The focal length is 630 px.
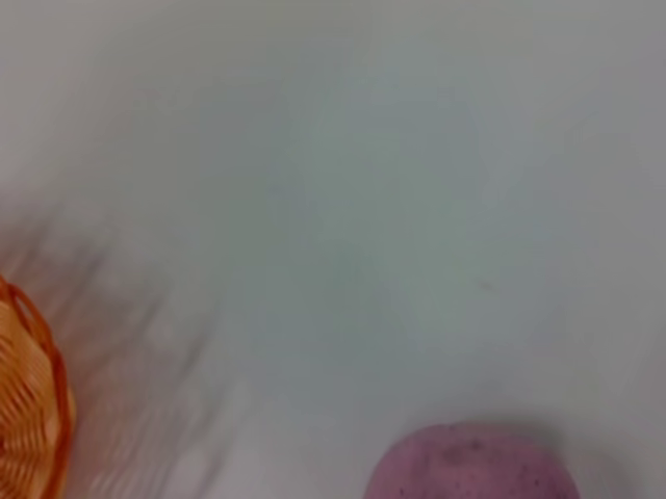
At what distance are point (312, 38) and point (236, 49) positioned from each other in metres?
0.036

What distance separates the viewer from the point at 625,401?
0.217 m

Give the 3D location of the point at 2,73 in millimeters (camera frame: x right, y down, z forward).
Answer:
(-164, -87, 309)

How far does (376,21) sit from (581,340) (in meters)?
0.167

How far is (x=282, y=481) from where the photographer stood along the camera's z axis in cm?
22.3

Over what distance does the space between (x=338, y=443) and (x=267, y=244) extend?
0.083 metres

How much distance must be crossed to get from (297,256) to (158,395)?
7.5 cm

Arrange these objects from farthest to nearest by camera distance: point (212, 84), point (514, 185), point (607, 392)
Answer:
point (212, 84) > point (514, 185) > point (607, 392)

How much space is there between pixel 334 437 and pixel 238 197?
107 mm

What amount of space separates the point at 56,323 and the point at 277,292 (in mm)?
91

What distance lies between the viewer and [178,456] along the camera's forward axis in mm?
232

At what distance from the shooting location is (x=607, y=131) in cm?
25.4

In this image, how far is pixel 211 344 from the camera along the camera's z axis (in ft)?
0.805

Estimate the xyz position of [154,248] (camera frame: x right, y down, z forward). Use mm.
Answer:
(-77, -1, 263)

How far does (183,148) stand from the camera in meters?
0.280

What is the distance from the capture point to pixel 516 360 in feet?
0.746

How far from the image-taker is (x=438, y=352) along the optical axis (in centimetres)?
23.2

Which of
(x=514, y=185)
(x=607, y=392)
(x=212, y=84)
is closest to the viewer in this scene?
(x=607, y=392)

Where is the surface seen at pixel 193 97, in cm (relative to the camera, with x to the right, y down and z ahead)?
(-6.7, -7.0, 28.9)

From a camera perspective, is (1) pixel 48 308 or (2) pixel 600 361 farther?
(1) pixel 48 308

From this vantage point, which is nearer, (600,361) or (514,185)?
(600,361)

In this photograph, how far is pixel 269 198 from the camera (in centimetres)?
26.5

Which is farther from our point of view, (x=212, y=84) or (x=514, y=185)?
(x=212, y=84)
